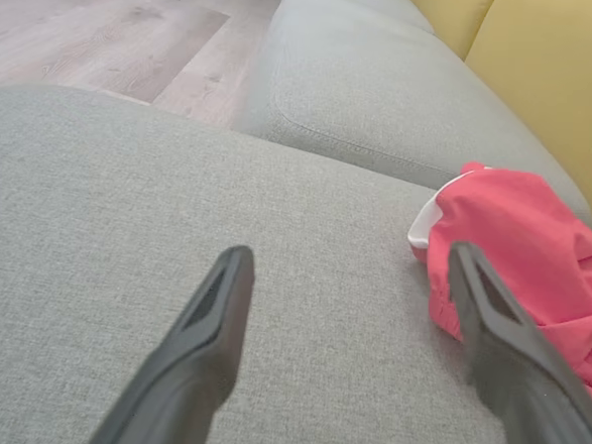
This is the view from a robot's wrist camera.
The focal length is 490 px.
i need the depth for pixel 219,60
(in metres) Somewhere near 1.801 metres.
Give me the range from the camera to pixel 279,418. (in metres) That's 0.230 metres.
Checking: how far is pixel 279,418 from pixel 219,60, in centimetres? Around 173.0 centimetres.
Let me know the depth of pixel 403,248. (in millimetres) Estimated at 369 millimetres.
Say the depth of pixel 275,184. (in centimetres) Maybe 40.6 centimetres.
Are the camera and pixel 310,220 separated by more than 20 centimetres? yes
